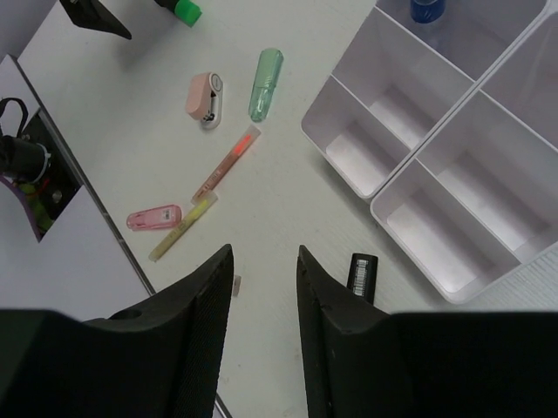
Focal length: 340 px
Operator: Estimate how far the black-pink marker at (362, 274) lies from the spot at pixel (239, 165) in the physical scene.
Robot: 19.1 centimetres
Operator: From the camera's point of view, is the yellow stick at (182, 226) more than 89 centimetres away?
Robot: no
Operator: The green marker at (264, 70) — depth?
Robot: 39.6 centimetres
